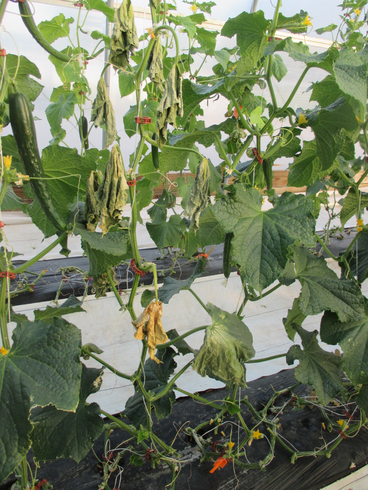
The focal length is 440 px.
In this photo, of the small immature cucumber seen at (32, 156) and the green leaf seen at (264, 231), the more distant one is the green leaf.
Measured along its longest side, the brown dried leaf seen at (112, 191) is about 5.4 in.
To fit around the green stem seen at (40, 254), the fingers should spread 0.3 in.
